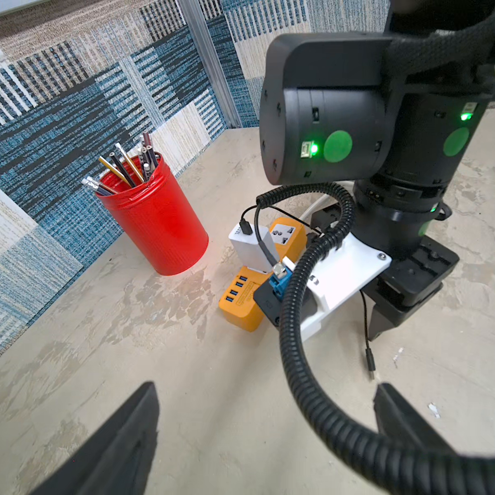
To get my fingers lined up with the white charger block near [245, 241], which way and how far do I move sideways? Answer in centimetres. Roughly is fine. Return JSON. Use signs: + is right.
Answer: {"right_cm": -3}
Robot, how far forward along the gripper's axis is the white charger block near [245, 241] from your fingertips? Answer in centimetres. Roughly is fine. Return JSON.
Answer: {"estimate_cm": 23}
